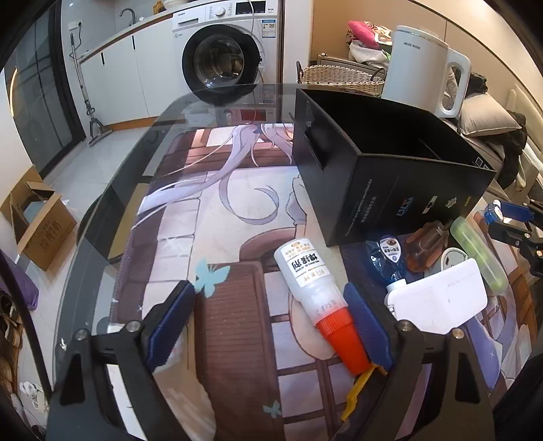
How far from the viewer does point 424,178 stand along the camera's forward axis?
100 mm

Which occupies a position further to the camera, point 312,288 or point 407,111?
point 407,111

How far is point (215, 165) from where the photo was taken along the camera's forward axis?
203 mm

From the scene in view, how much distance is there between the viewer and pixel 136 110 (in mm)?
1233

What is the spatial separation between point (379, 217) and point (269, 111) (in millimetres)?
281

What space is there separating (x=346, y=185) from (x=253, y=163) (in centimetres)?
12.4

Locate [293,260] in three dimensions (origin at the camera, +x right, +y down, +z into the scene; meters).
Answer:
(0.013, 0.019, 0.117)

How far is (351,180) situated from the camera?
9.6 centimetres

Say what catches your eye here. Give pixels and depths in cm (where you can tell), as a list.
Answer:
- glass desk (101, 217)
- white flat case (441, 299): 8.9 cm
- red cap (344, 340): 9.0 cm

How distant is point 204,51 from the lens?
0.81 metres

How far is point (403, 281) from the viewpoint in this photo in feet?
0.35

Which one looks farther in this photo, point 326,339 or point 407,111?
point 407,111

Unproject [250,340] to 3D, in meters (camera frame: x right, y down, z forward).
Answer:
(-0.011, 0.063, 0.103)

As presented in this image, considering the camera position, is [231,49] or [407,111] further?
[231,49]

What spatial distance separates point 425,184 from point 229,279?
0.459 ft

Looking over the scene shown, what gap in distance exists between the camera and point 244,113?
0.31 m

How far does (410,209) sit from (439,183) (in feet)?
0.10

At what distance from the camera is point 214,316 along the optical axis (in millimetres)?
111
